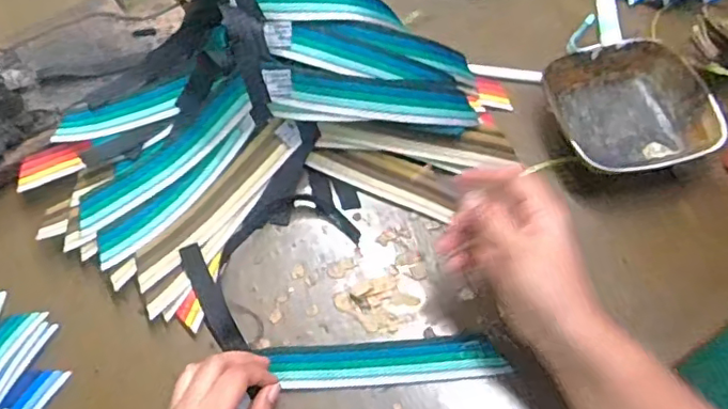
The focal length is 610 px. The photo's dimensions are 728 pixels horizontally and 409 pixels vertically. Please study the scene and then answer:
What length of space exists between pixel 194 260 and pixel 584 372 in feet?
0.989

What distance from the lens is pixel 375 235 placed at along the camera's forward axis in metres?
0.517

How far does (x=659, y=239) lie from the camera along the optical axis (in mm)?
530

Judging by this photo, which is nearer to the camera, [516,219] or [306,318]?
[516,219]

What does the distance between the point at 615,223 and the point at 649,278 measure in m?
0.051

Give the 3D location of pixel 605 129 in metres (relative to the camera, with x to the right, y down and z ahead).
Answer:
(0.214, -0.066, 0.571)

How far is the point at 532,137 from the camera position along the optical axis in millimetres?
576

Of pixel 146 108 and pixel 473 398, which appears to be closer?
pixel 473 398

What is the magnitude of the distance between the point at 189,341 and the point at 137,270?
73 millimetres

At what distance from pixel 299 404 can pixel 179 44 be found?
32.6 cm

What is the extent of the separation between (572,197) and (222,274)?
12.01 inches

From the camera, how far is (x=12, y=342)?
465mm

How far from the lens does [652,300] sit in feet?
1.674

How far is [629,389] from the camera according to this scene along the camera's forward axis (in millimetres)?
385

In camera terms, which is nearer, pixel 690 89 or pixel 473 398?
pixel 473 398

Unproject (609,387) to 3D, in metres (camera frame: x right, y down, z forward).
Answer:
(0.150, 0.113, 0.389)

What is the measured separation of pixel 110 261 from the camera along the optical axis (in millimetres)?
478

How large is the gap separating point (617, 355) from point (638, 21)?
0.401 m

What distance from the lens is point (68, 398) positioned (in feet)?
1.481

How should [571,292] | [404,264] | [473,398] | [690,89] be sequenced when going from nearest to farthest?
[571,292] < [473,398] < [404,264] < [690,89]

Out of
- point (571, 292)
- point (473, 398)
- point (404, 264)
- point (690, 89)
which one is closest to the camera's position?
point (571, 292)

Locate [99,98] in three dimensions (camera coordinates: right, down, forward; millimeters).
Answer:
(-240, -96, 534)

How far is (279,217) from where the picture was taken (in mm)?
525
